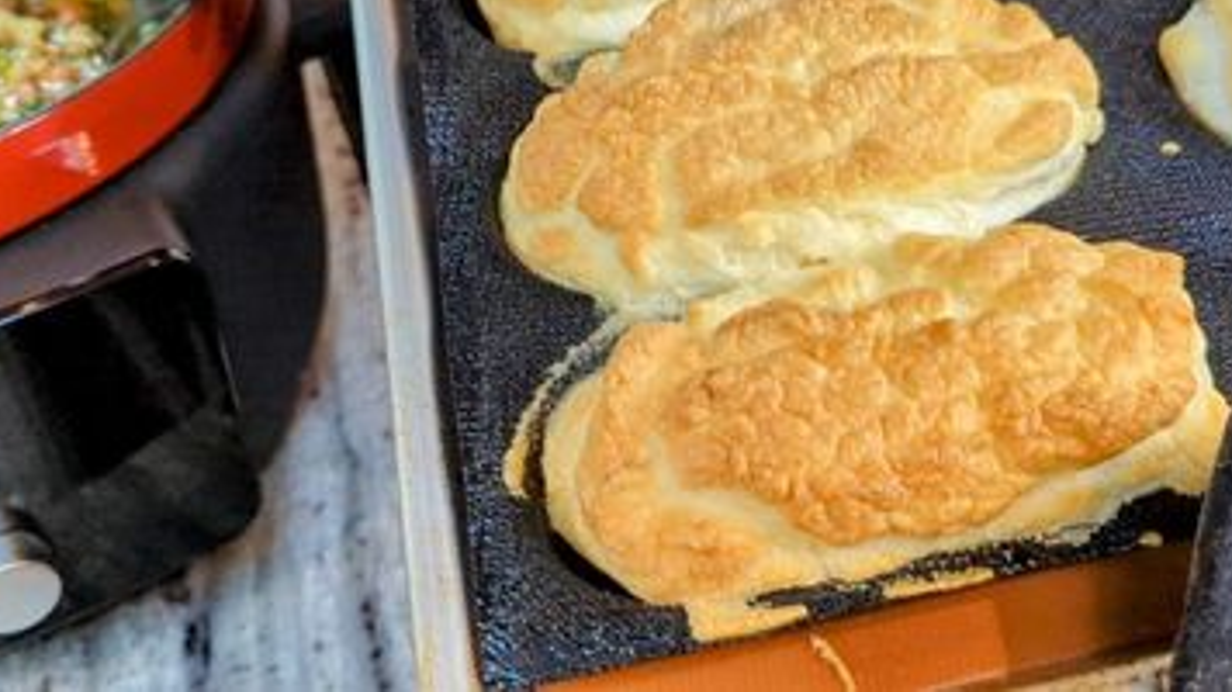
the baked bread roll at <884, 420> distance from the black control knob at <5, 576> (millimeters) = 279
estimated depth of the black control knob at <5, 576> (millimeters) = 741
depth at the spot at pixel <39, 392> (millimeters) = 731
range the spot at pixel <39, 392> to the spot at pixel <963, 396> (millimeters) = 276
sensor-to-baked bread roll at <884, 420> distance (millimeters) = 635
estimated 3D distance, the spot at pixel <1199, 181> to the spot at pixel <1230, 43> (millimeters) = 53
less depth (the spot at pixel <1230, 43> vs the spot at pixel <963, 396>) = spot at pixel <963, 396>
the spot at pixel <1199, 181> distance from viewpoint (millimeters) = 718
